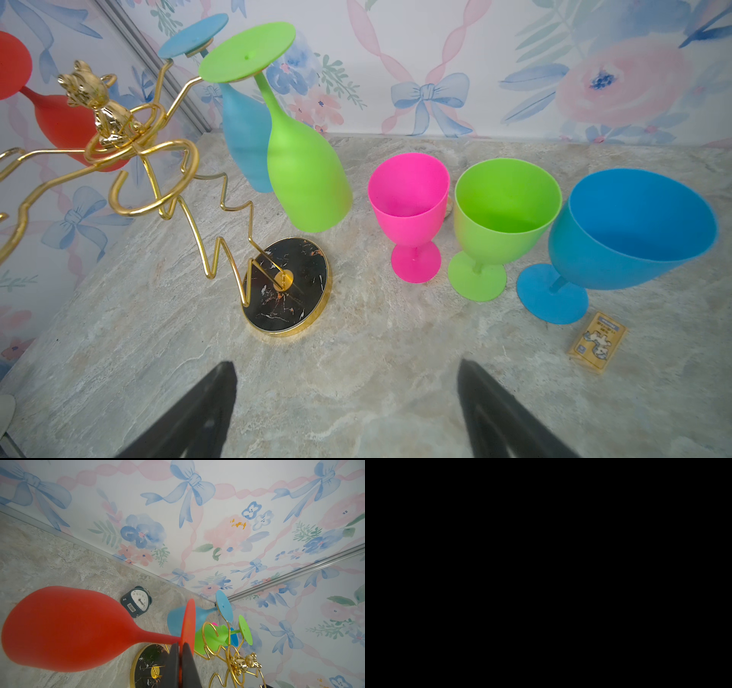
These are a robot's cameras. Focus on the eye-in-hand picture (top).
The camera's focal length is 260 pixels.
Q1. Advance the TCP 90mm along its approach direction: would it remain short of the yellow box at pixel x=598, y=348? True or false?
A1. True.

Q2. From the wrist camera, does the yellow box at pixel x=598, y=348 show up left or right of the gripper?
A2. Right.

